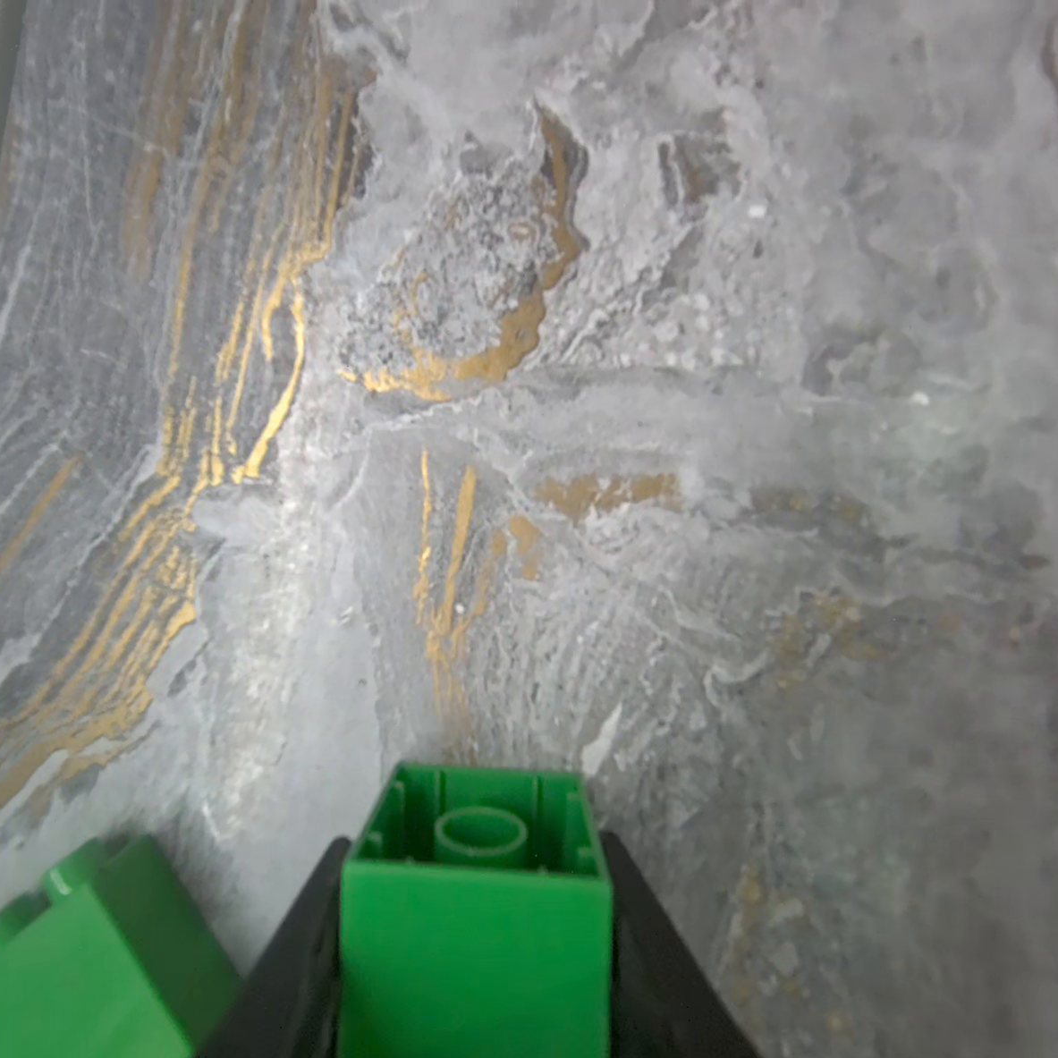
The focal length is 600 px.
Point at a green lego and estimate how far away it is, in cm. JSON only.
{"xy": [475, 877], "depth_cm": 7.0}
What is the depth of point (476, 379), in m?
0.102
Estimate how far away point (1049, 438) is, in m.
0.094
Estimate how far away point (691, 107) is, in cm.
9.9
